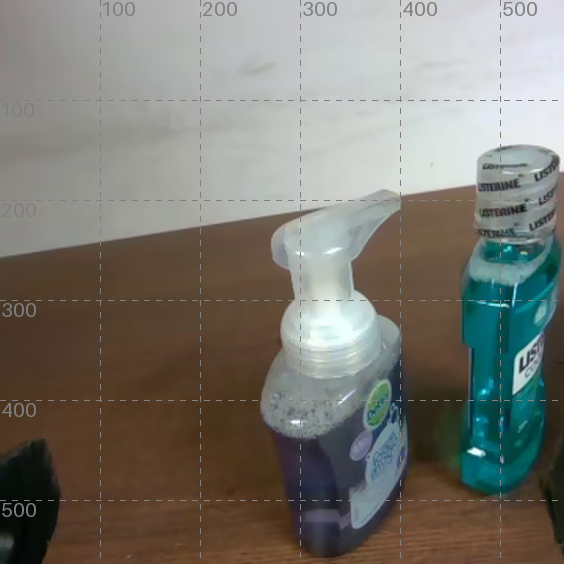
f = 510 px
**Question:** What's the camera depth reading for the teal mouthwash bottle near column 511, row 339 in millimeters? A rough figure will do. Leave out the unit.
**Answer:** 211

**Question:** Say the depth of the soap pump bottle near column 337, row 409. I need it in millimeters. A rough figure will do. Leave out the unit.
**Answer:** 203

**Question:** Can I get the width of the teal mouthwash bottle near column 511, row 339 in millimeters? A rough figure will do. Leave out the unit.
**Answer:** 37

